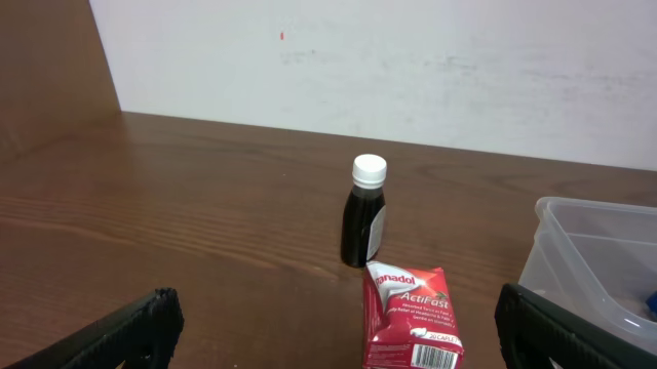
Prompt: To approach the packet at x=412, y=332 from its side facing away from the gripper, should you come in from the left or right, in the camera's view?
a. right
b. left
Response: a

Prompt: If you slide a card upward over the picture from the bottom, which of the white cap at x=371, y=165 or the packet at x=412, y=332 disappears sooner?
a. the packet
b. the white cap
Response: a

